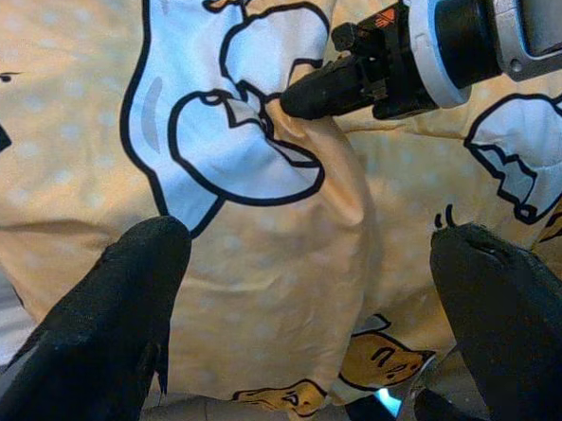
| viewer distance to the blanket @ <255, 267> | 278 millimeters. |
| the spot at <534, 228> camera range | 358 millimeters. |
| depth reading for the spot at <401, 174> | 310 millimeters. |
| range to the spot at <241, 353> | 309 millimeters. |
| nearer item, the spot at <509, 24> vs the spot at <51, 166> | The spot at <509, 24>. |
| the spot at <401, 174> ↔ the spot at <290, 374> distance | 205 millimeters. |
